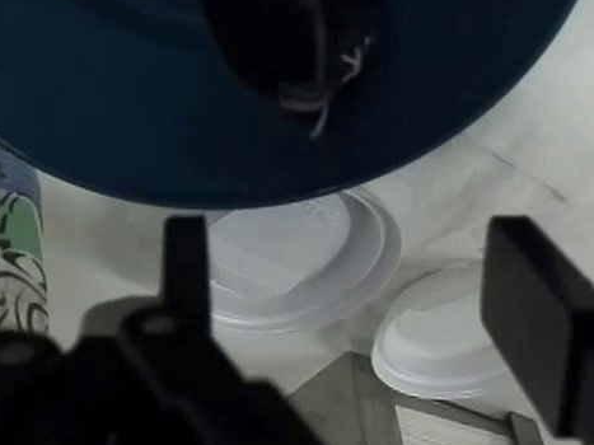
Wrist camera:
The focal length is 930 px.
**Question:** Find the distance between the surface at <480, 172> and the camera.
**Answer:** About 38.3 cm

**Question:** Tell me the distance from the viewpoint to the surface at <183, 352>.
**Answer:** About 11.8 cm

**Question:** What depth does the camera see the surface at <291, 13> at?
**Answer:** About 27.2 cm

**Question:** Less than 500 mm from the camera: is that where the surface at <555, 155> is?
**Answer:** Yes

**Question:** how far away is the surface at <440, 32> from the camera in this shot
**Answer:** About 27.7 cm

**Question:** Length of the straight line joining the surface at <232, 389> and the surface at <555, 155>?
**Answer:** About 29.8 cm

